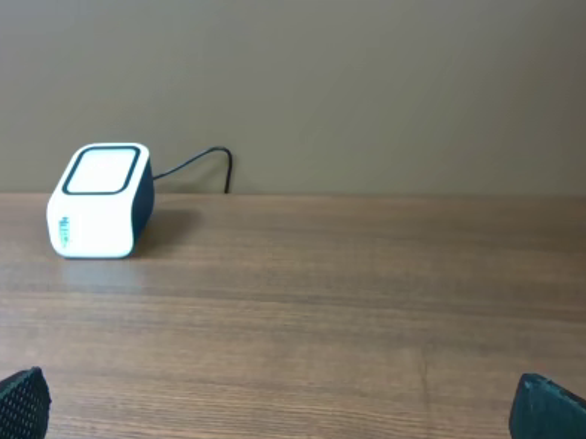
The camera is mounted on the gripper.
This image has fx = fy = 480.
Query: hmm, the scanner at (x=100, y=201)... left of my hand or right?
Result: left
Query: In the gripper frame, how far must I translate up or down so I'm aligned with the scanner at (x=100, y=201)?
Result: 114 mm down
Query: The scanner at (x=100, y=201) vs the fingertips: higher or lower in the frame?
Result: higher
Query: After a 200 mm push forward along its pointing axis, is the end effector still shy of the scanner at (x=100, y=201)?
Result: yep
